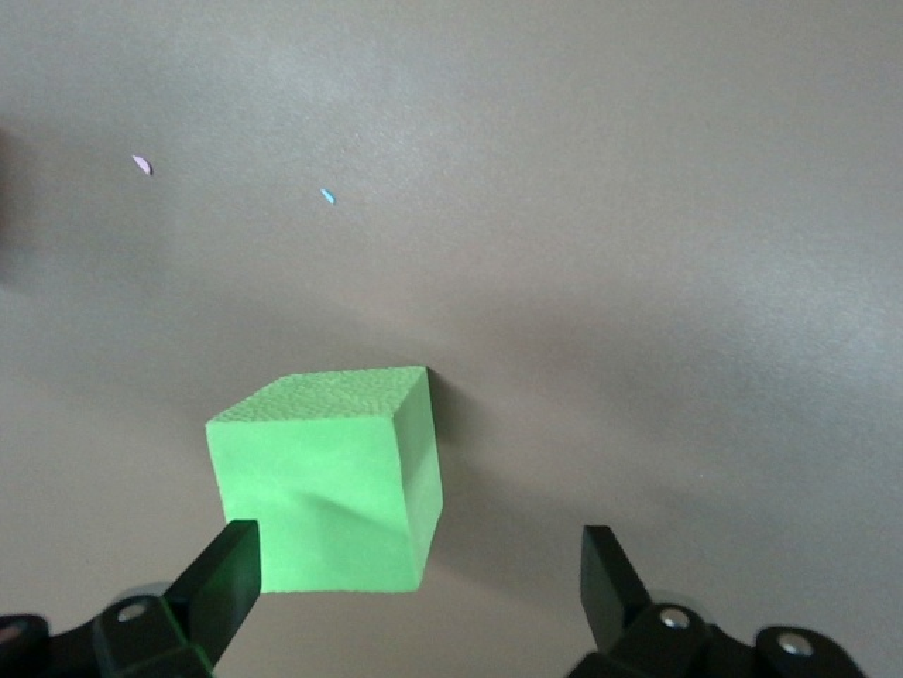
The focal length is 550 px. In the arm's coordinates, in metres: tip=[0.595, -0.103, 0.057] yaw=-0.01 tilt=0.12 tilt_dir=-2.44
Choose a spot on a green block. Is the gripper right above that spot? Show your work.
Green block: pixel (325, 458)
Where the gripper would land: (430, 522)
Gap right in the image ≈ -0.029 m
Gap up in the image ≈ 0.028 m
Image right, in the arm's axes = (cos(yaw), sin(yaw)) = (cos(-0.01), sin(-0.01)) = (1.000, -0.010)
Image up, in the arm's axes = (-sin(yaw), cos(yaw)) = (0.010, 1.000)
Move = gap right × image right + gap up × image up = -0.029 × (1.000, -0.010) + 0.028 × (0.010, 1.000) = (-0.029, 0.028) m
Goal = tip + move = (0.595, -0.103) + (-0.029, 0.028) = (0.566, -0.075) m
Distance to move = √((-0.029)² + 0.028²) = 0.040 m
Lined up (within 0.02 m)? 0.040 ≥ 0.02, so no
